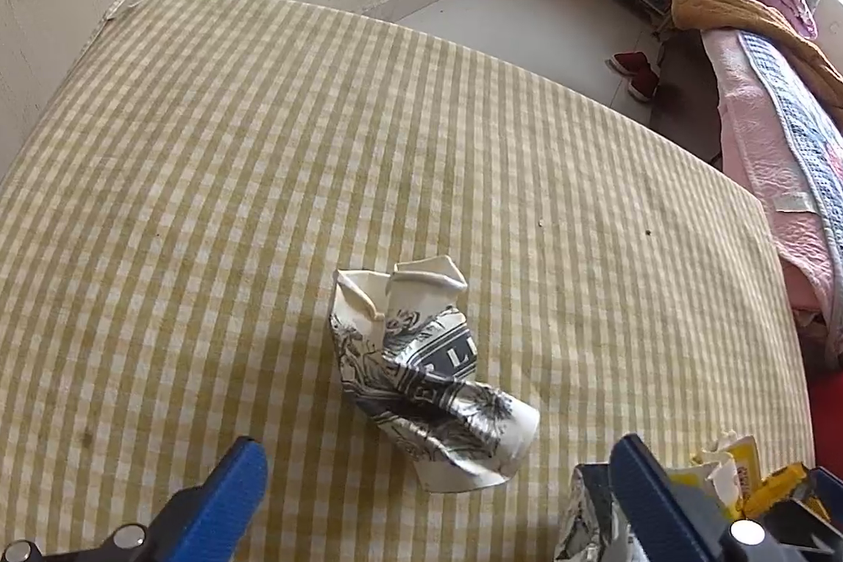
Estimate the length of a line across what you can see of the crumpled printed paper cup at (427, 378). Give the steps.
Real span ~ 7.9 cm
Endpoints: (368, 270), (488, 488)
Span in pixels = sqrt((488 - 368)**2 + (488 - 270)**2) = 249 px
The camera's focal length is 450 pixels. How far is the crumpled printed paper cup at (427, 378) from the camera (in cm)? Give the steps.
Distance from the camera = focal length * real span / span in pixels = 450 * 7.9 / 249 = 14.3 cm
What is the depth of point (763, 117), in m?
0.530
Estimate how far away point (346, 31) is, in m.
0.235
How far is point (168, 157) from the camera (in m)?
0.166
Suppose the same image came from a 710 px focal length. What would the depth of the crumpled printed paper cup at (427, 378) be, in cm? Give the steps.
Distance from the camera = focal length * real span / span in pixels = 710 * 7.9 / 249 = 22.5 cm
